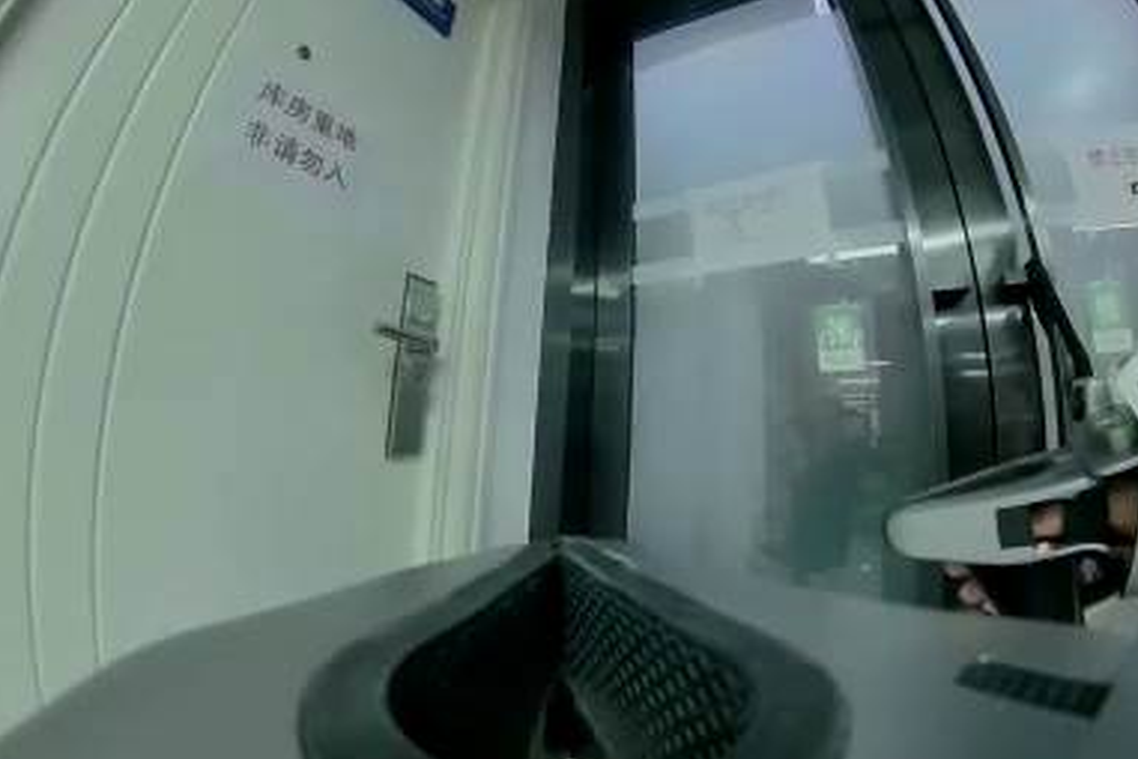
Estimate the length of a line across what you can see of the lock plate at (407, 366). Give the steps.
True size ≈ 34.2 cm
Opposite edges: (407, 273), (407, 458)
Size in pixels = 458 - 273 = 185 px
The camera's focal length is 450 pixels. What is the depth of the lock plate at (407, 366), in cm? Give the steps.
Distance from the camera = focal length × true size / size in pixels = 450 × 34.2 / 185 = 83.2 cm
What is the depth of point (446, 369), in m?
0.853
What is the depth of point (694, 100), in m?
1.196
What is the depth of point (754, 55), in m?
1.107
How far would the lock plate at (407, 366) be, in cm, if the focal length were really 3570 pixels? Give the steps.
Distance from the camera = focal length × true size / size in pixels = 3570 × 34.2 / 185 = 660.0 cm
